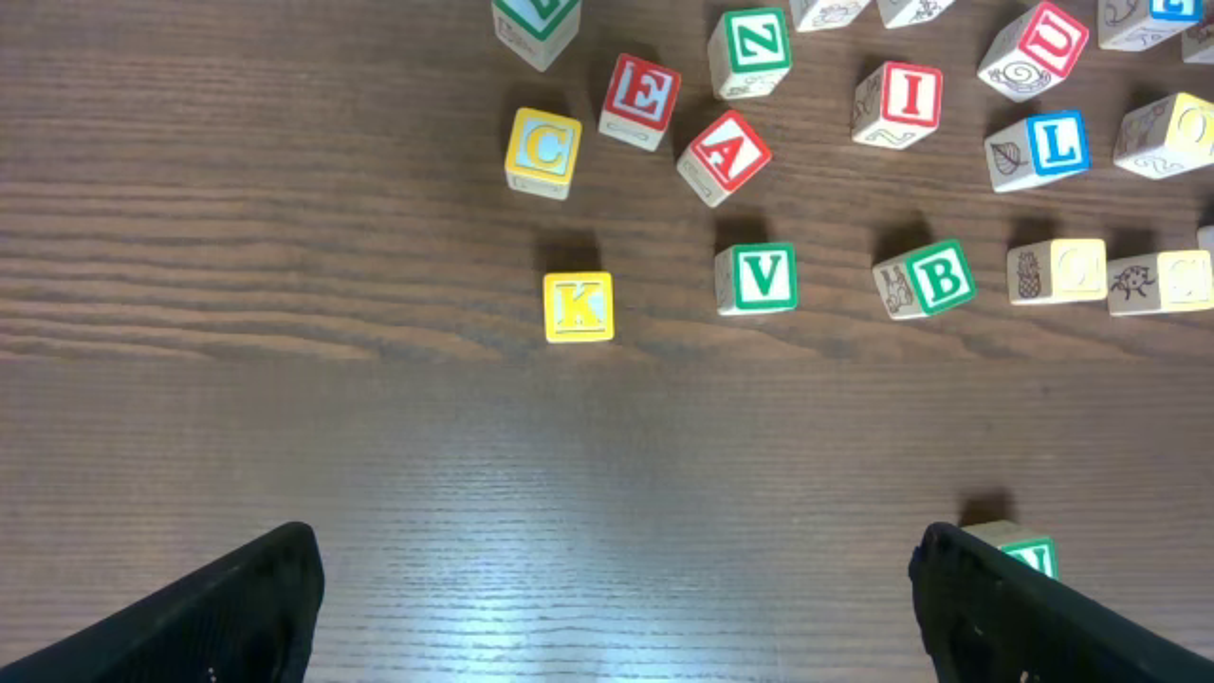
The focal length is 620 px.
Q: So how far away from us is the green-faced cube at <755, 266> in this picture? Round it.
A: 28 centimeters.
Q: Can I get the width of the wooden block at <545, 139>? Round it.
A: 3 centimeters.
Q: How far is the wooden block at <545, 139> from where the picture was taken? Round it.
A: 27 centimeters.
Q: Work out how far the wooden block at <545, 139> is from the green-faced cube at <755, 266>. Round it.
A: 11 centimeters.
